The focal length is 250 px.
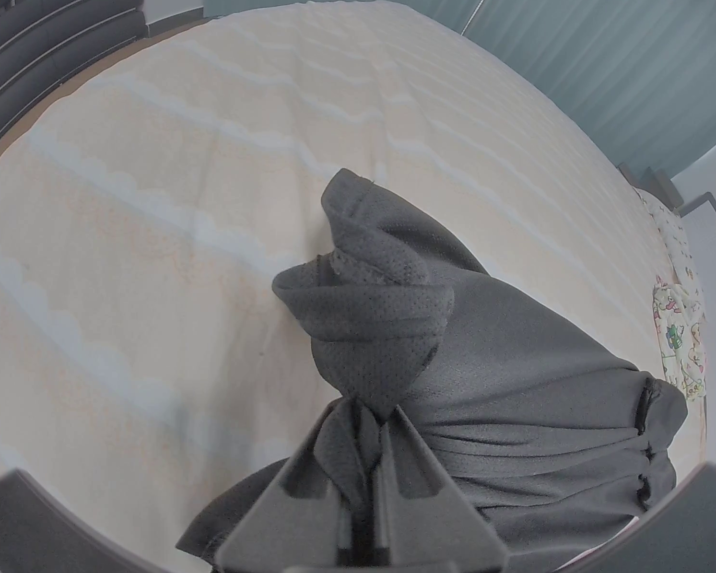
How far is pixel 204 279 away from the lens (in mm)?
103

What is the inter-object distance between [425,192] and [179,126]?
0.182m

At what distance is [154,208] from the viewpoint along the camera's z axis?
0.105 metres

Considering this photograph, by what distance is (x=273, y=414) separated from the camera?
0.093 m

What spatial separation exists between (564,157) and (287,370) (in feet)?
2.004

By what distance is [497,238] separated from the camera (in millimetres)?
181

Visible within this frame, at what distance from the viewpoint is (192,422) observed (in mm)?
81

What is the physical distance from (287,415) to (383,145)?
0.629ft

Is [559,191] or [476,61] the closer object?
[559,191]

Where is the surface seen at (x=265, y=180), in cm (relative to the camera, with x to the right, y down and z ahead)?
(-5.4, -6.2, 13.3)

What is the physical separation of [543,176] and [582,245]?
0.112m

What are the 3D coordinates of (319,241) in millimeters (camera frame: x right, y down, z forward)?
(-20, -24, 129)

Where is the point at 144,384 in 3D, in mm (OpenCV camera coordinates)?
(-87, 41, 79)

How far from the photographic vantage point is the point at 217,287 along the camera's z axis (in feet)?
0.342

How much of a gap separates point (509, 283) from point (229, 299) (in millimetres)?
181

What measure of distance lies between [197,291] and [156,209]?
0.054 m

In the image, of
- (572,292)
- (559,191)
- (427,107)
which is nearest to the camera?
(572,292)

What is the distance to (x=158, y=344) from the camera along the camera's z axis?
0.285ft

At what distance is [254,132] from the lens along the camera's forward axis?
0.146 metres

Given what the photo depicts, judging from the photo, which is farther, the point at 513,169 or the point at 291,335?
the point at 513,169

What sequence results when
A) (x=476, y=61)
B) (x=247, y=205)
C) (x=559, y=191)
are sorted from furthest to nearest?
(x=476, y=61)
(x=559, y=191)
(x=247, y=205)

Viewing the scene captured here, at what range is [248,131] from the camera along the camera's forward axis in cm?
14.4

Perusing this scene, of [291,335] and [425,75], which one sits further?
[425,75]
